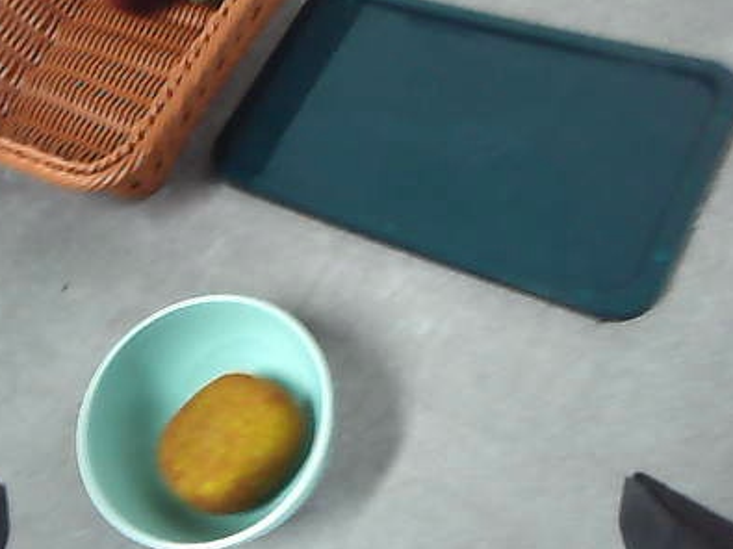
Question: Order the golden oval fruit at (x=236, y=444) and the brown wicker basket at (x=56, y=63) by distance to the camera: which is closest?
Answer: The golden oval fruit, I think.

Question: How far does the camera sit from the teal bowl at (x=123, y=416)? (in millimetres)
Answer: Looks like 409 mm.

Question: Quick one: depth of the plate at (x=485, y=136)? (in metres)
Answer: 0.465 m from the camera.

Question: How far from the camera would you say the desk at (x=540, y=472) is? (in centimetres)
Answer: 38.3 cm, roughly.

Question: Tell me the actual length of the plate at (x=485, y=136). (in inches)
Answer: My estimate is 10.6 in.

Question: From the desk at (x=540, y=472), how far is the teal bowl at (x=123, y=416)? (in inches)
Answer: 7.9 in or so.

